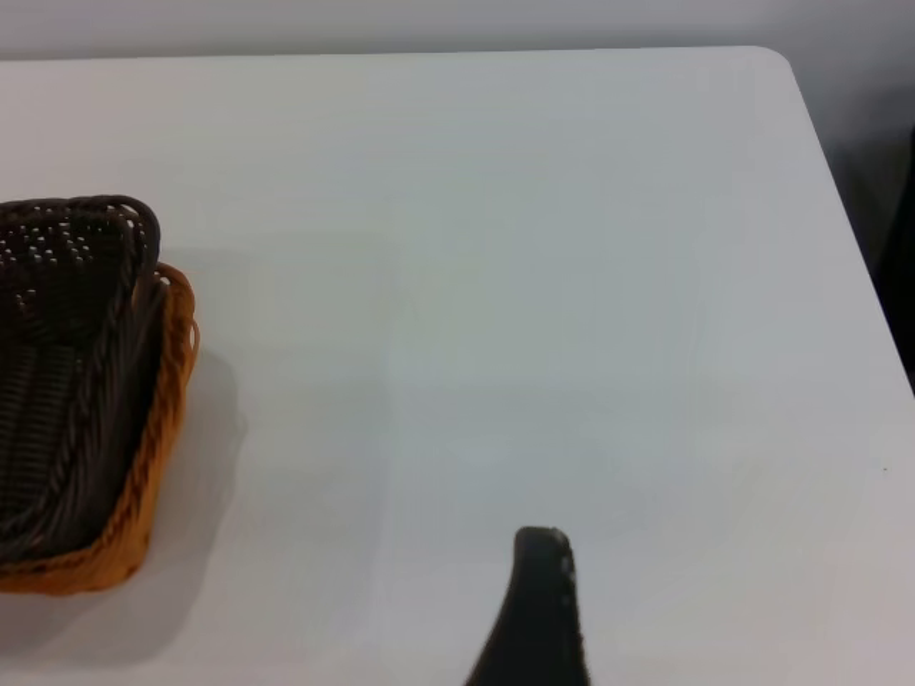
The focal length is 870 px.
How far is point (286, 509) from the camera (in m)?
0.512
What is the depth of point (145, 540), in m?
0.467
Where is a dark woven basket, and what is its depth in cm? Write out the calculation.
Position in the image: (80, 292)
Opposite edges: (81, 199), (81, 546)
Span in pixels = 546 − 199 = 347 px
True span ≈ 17.7 cm
Depth = focal length × true span / span in pixels = 870 × 17.7 / 347 = 44.4 cm
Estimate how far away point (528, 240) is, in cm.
62.6
